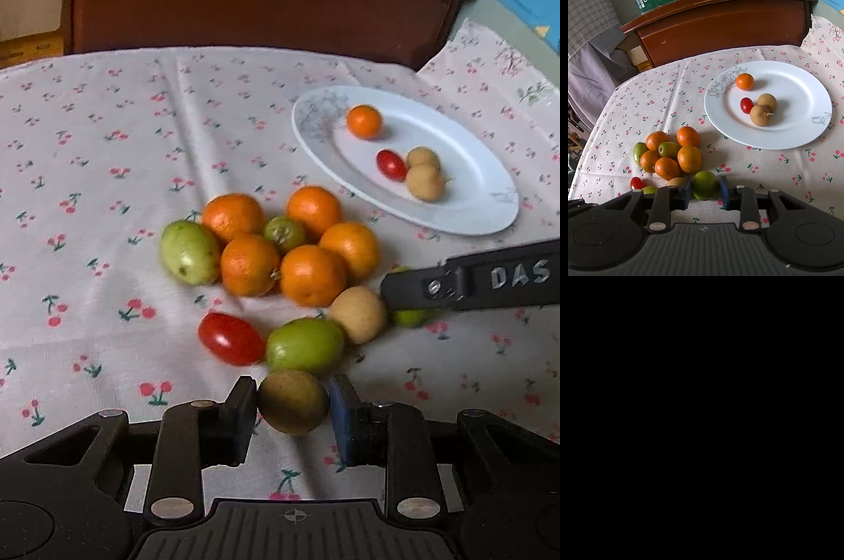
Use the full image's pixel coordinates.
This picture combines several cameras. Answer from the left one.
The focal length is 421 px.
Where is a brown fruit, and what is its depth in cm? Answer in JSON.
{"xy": [294, 400], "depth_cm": 14.1}
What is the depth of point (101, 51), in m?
0.352
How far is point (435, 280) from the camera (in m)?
0.163
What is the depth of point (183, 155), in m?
0.275
